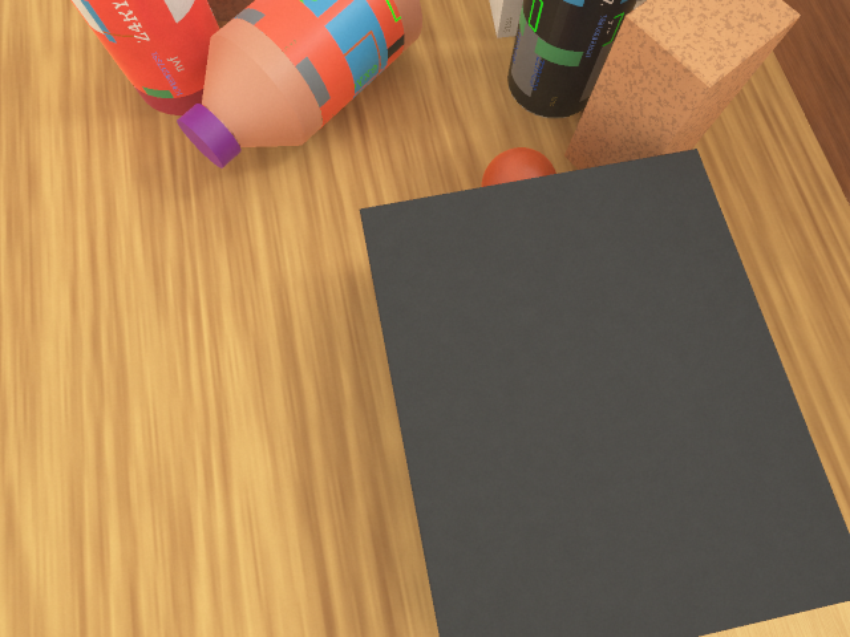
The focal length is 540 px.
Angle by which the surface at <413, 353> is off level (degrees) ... 0
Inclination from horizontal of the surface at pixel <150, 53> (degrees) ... 90
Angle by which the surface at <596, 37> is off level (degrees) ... 90
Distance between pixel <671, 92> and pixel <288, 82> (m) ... 0.172
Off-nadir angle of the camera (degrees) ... 17
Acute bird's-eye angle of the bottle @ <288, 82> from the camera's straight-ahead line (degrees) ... 40
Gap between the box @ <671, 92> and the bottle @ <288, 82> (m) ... 0.104
